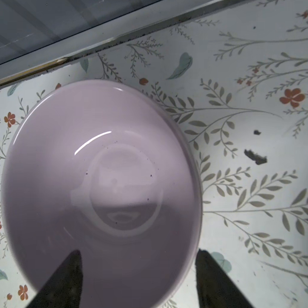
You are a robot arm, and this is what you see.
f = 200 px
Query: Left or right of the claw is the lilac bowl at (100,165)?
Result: left
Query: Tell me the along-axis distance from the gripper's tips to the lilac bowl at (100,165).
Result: 11.8 centimeters
